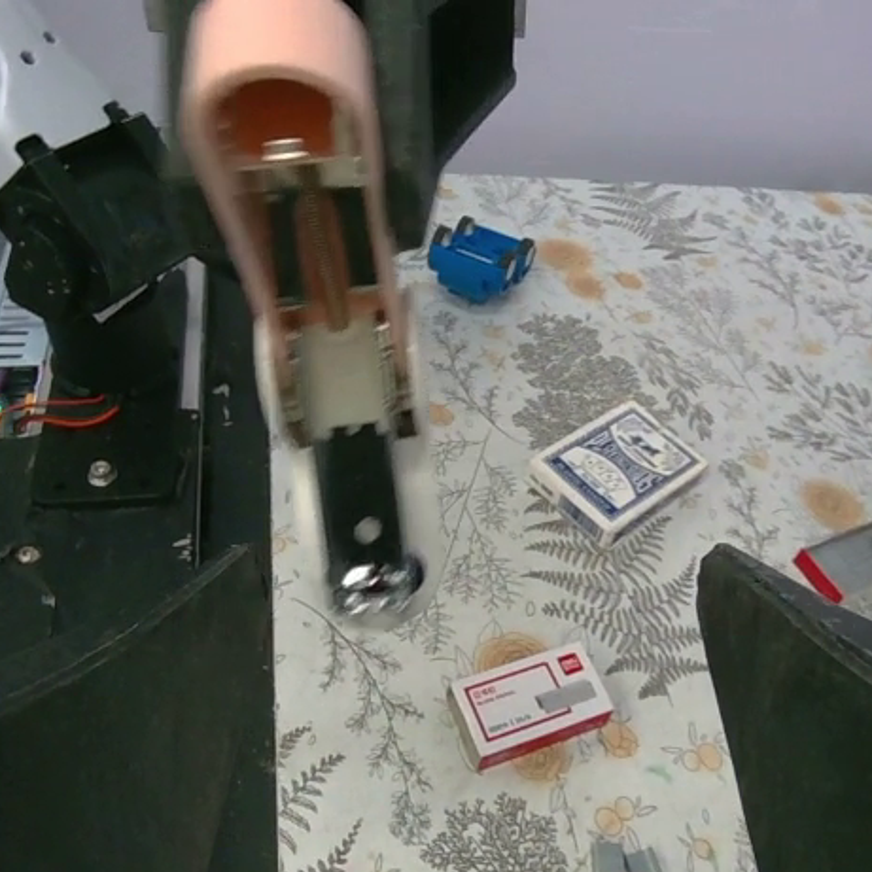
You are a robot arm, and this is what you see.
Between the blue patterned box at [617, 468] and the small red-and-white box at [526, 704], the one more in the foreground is the small red-and-white box.
